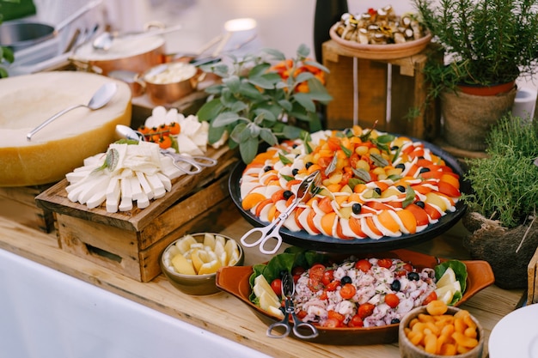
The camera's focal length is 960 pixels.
At its longest, the serving spoon seen at x=91, y=105 measures roughly 23cm.
In the comparison between the small ceramic bowl seen at x=194, y=279 and the copper pot seen at x=121, y=56, the closer to the camera is the small ceramic bowl.
From one end to the other, the scissor-style tongs seen at x=175, y=157 is roughly 22cm.
The object referred to as the wooden crate seen at x=137, y=225 is roughly 36cm long.
